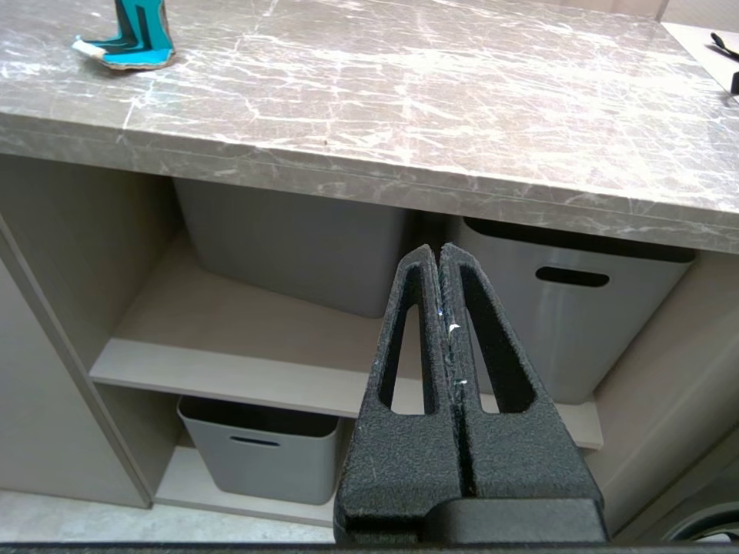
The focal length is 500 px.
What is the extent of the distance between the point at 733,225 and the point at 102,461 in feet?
3.05

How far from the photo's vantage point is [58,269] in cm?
60.2

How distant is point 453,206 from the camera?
14.49 inches

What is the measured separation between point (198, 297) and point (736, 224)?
71.5cm

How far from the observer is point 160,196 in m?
0.83

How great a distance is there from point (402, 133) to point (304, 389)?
434 millimetres

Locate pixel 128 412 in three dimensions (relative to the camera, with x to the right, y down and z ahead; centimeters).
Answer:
(-38.3, 21.5, 80.4)

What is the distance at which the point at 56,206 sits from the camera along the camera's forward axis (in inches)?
22.98

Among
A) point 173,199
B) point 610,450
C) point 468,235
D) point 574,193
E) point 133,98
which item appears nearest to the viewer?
point 574,193

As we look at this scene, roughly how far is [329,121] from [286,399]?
0.43 metres

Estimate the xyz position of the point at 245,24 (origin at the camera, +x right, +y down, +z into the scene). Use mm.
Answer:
(-133, -272, 538)

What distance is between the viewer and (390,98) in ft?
1.41

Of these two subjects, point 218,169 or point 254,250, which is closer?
point 218,169

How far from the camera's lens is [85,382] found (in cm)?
69.4

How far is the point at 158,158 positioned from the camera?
375 mm

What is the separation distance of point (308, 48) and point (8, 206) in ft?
1.12

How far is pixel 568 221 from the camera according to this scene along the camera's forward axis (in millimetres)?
365

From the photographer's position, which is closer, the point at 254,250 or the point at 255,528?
the point at 254,250

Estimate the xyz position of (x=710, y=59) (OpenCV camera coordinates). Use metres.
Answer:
(0.427, -0.273, 0.593)

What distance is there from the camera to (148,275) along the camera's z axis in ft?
2.69

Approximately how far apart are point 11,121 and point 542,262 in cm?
47.0

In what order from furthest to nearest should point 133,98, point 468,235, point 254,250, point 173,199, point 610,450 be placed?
point 173,199, point 254,250, point 610,450, point 468,235, point 133,98

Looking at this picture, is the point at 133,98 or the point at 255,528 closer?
the point at 133,98
